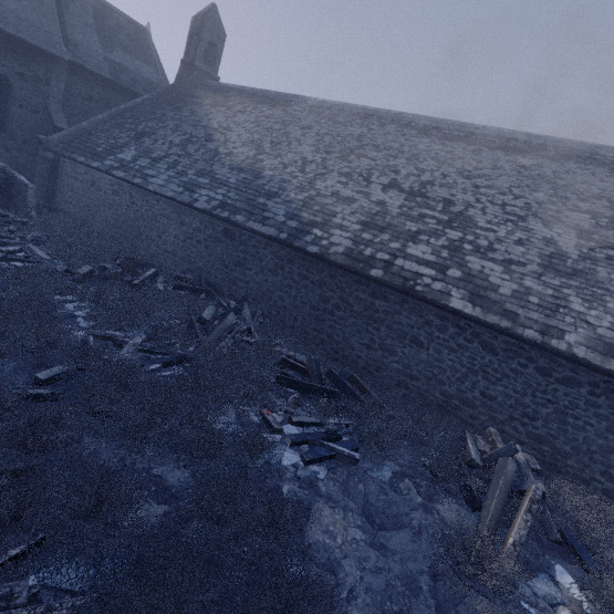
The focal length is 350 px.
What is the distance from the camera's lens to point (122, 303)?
907cm

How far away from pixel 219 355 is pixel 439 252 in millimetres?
6190

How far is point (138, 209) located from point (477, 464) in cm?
1420

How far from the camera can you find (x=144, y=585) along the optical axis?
11.6 ft

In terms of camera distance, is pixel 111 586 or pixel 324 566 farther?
pixel 324 566

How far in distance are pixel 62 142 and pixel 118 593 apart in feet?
66.6

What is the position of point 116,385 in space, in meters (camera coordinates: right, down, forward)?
(-3.23, 1.32, 6.28)

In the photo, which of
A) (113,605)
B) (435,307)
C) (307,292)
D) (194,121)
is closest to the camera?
(113,605)

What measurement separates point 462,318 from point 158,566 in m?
7.08

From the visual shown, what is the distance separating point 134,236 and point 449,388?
1294 cm

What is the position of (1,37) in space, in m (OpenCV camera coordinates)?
(-13.44, -11.95, 15.72)

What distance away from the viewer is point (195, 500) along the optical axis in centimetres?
467

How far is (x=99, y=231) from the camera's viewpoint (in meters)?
15.7

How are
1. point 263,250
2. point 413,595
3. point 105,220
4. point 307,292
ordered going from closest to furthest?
point 413,595
point 307,292
point 263,250
point 105,220

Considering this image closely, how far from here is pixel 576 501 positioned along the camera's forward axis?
6.81m

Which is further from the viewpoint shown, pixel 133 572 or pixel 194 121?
pixel 194 121

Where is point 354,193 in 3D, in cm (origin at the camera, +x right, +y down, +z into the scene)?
(159, -381, 1151)

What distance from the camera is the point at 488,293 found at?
825cm

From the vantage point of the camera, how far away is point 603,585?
497cm

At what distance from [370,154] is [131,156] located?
10.3 m

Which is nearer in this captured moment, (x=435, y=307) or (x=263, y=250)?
(x=435, y=307)

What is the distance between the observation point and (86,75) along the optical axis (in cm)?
1897

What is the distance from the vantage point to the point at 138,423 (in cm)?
554
